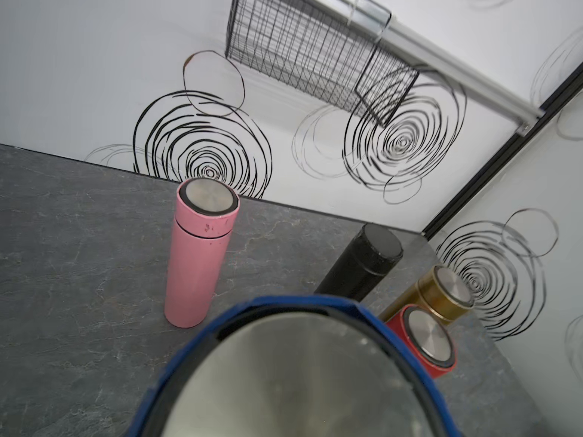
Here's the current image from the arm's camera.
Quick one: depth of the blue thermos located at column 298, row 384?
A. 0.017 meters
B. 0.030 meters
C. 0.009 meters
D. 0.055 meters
D

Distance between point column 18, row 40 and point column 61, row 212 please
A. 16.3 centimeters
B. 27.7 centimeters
B

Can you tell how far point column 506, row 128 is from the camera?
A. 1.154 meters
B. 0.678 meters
B

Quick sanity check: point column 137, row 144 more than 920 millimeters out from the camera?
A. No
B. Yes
A

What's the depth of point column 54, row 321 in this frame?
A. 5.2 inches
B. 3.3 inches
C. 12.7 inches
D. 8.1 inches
C

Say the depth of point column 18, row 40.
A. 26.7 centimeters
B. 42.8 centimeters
B

